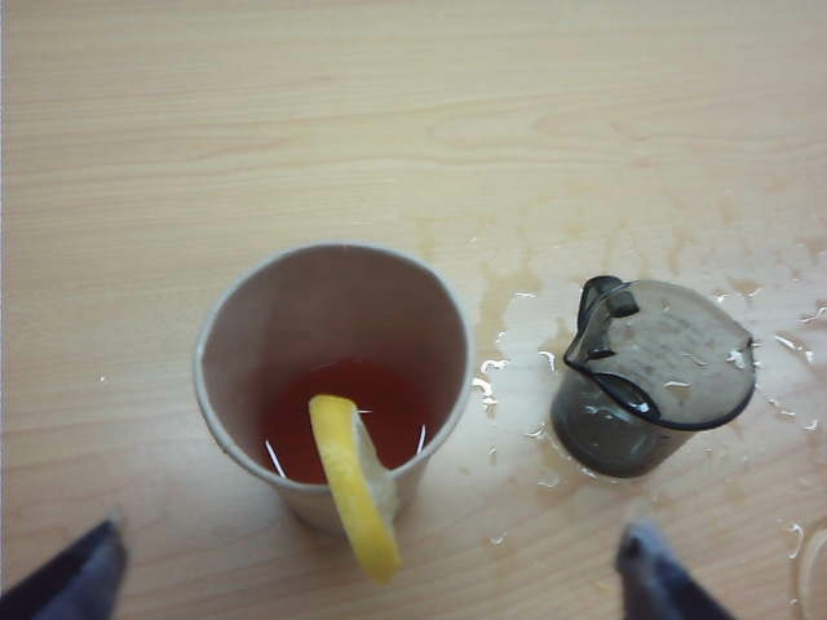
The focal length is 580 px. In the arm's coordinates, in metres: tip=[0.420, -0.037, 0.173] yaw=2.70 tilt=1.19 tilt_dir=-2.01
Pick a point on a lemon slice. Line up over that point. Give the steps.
Lemon slice: at (354, 486)
Spot straight below the gripper: (375, 593)
Error right in the image ≈ -0.005 m
Error up in the image ≈ 0.018 m
Image right, in the arm's axes = (cos(yaw), sin(yaw)) = (cos(2.70), sin(2.70)) = (-0.904, 0.427)
Image up, in the arm's axes = (-sin(yaw), cos(yaw)) = (-0.427, -0.904)
Move = error right × image right + error up × image up = -0.005 × (-0.904, 0.427) + 0.018 × (-0.427, -0.904) = (-0.003, -0.018) m
New position = tip + move = (0.420, -0.037) + (-0.003, -0.018) = (0.417, -0.055) m
Length of the move = √((-0.003)² + (-0.018)²) = 0.018 m
Lined up already (within 0.02 m)? 0.018 < 0.02, so yes
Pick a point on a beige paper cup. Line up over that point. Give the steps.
Beige paper cup: at (246, 324)
Spot straight below the gripper: (375, 593)
Error right in the image ≈ -0.044 m
Error up in the image ≈ 0.073 m
Image right, in the arm's axes = (cos(yaw), sin(yaw)) = (cos(2.70), sin(2.70)) = (-0.904, 0.427)
Image up, in the arm's axes = (-sin(yaw), cos(yaw)) = (-0.427, -0.904)
Move = error right × image right + error up × image up = -0.044 × (-0.904, 0.427) + 0.073 × (-0.427, -0.904) = (0.009, -0.085) m
New position = tip + move = (0.420, -0.037) + (0.009, -0.085) = (0.429, -0.122) m
Length of the move = √(0.009² + (-0.085)²) = 0.085 m
Lined up already (within 0.02 m)? 0.085 ≥ 0.02, so no
